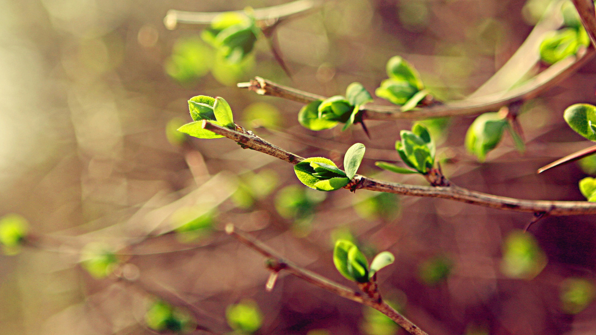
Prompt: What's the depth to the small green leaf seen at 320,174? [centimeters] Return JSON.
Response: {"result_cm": 9.6}

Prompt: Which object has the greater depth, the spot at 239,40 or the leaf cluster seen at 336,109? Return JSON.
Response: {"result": "spot at 239,40"}

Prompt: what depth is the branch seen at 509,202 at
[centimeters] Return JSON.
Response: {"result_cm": 10.4}

